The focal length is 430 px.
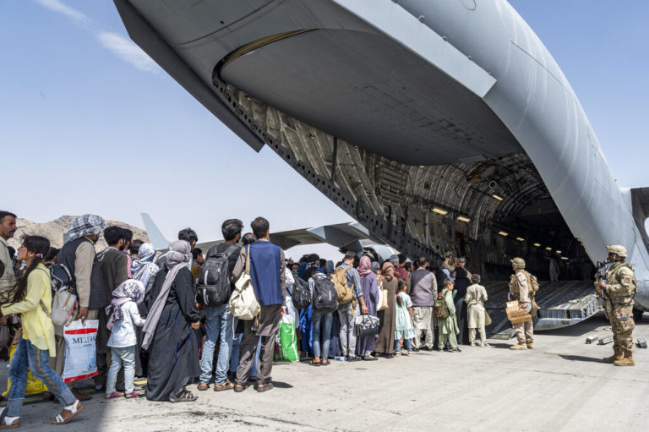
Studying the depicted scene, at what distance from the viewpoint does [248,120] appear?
9719 mm

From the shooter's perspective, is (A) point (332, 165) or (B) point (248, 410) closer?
(B) point (248, 410)

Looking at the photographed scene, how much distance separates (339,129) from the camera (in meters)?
11.6

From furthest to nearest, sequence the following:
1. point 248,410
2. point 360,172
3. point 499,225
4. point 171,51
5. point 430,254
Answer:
point 499,225
point 430,254
point 360,172
point 171,51
point 248,410

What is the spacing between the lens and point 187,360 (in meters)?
4.41

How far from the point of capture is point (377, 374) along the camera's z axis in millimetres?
5672

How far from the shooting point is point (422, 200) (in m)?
15.0

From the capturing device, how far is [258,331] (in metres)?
4.62

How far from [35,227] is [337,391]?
7908cm

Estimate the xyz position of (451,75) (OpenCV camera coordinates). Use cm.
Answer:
(215, -237, 730)

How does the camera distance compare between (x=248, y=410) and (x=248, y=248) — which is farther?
(x=248, y=248)

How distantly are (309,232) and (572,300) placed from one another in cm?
1019

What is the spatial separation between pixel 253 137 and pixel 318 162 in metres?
2.17

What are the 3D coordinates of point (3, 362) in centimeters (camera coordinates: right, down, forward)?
(-498, 227, 671)

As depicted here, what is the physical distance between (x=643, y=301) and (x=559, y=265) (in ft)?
49.0

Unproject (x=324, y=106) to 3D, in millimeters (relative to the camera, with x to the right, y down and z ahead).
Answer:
(10, -2627, 10336)

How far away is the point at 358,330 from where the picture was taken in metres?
6.81

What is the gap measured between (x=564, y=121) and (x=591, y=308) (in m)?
4.74

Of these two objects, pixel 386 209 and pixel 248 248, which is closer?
pixel 248 248

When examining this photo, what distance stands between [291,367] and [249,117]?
5.81 m

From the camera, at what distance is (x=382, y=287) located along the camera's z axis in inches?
297

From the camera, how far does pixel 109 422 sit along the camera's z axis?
3.49m

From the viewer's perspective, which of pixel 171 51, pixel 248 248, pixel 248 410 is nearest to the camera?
pixel 248 410
